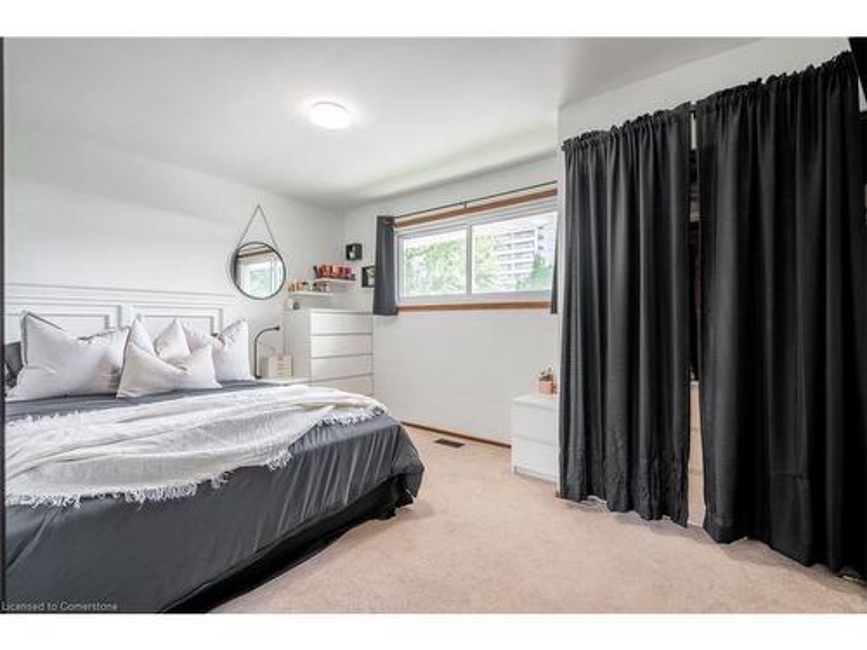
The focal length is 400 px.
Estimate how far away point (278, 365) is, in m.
3.82
